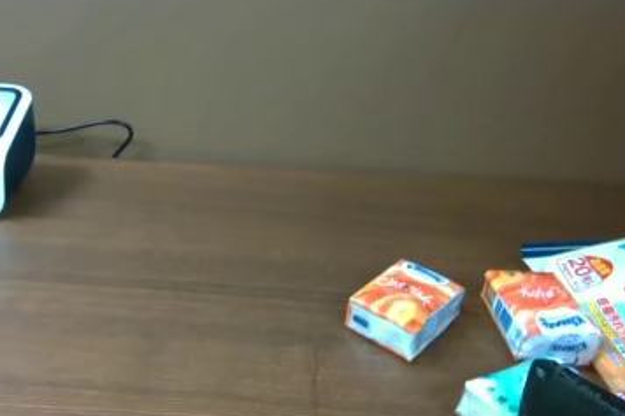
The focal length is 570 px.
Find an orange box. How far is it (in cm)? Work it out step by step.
Location: (402, 308)
Opposite edges: (366, 285), (442, 327)
Apparent size = sqrt((442 - 366)^2 + (327 - 285)^2) = 87 px
True size ≈ 5.8 cm
Distance from the camera = focal length * true size / apparent size = 570 * 5.8 / 87 = 38.0 cm
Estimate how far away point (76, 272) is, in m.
0.437
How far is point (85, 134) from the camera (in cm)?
63.3
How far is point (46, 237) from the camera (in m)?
0.478
